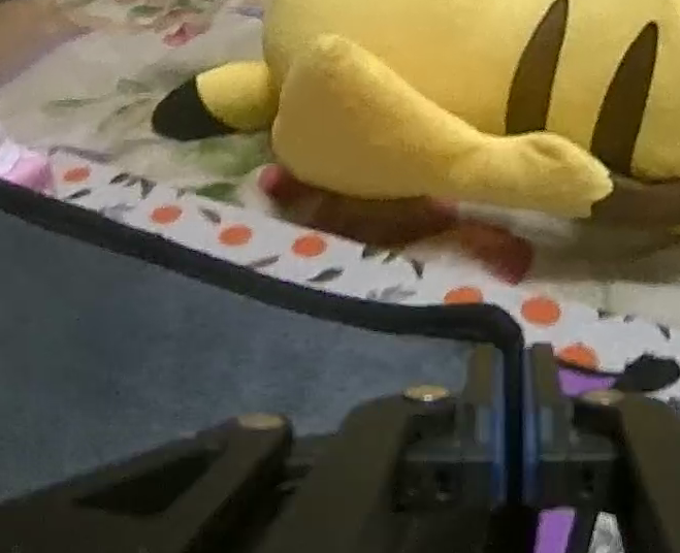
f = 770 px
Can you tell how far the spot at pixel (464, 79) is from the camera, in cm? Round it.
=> 45 cm.
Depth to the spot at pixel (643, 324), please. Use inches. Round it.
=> 15 in.
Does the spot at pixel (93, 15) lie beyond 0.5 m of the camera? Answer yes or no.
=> Yes.
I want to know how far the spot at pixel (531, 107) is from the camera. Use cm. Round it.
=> 44 cm.
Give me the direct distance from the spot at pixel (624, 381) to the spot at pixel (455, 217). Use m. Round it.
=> 0.19 m.
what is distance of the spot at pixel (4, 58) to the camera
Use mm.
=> 733 mm.
